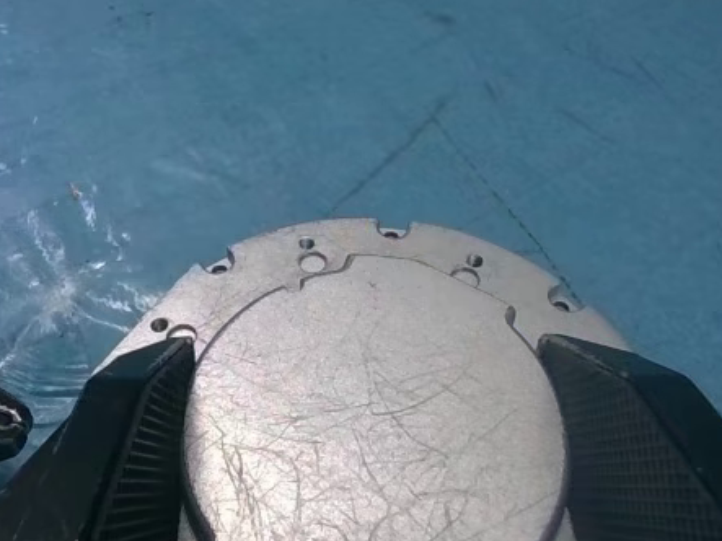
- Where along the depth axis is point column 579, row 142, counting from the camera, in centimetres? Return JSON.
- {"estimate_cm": 21.3}
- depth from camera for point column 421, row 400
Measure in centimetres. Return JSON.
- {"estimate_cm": 9.9}
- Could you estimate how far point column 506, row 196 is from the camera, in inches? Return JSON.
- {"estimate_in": 7.6}
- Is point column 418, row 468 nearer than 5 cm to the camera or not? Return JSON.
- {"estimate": false}
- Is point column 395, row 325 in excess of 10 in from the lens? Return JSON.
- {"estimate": false}
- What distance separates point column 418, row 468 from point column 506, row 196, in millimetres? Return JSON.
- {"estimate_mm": 119}
